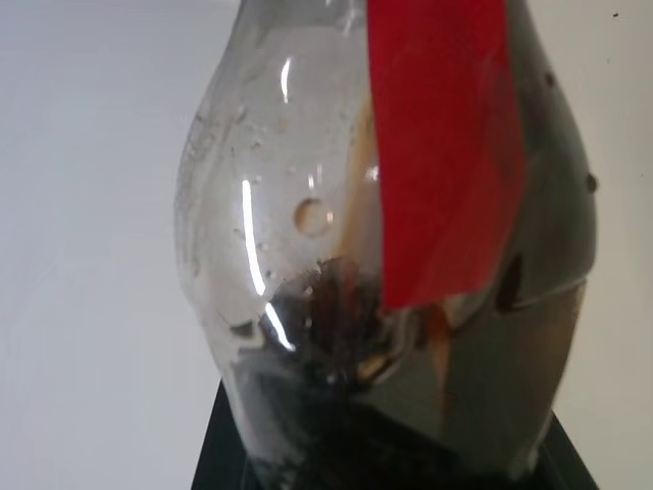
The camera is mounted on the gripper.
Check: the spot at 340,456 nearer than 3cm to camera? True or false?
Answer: False.
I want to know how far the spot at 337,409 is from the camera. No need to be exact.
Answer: 7cm.
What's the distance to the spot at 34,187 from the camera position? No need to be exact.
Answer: 32cm.
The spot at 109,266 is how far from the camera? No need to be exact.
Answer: 31cm.
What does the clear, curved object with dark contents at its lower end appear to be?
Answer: A transparent bottle
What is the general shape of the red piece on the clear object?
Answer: A long strip
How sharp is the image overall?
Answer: Somewhat blurry and soft
